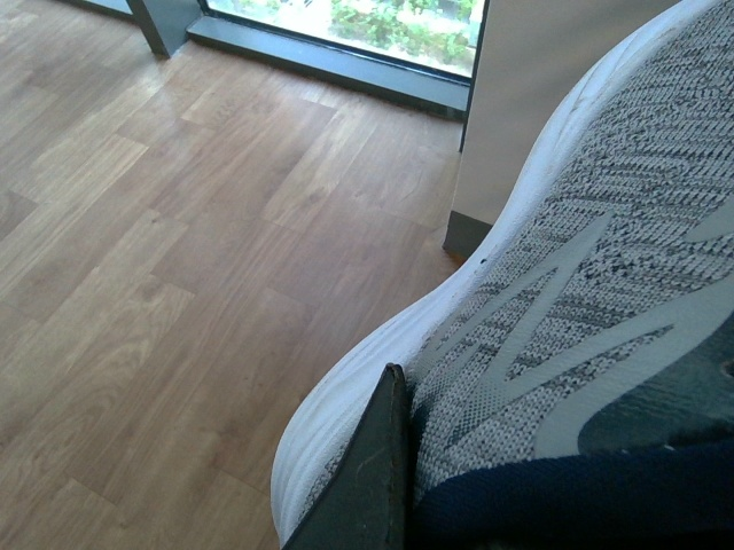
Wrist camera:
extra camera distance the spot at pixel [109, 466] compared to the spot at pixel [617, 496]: 62.8 centimeters.
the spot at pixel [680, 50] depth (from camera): 12.1 centimeters.
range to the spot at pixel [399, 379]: 8.8 centimeters.
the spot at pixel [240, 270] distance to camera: 85.9 centimeters.
